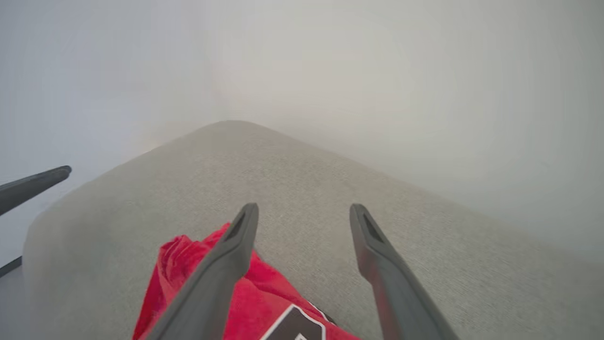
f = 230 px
Camera distance of the spot at pixel (542, 257)? No need to be exact. Spell it out.
Answer:
twenty-eight centimetres
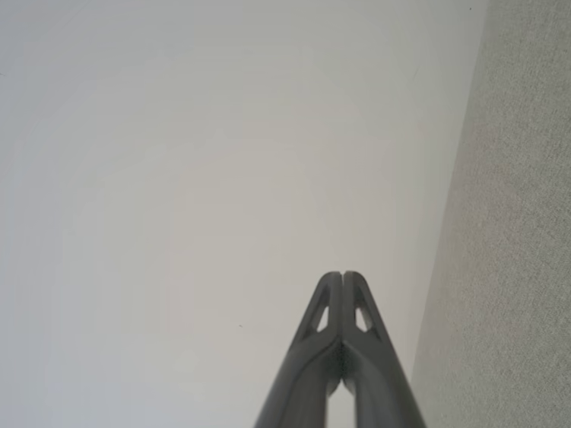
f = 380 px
Camera distance of the pale wall located at (118, 173)? No need to be exact. Spell it out.
Answer:
fifty-nine centimetres
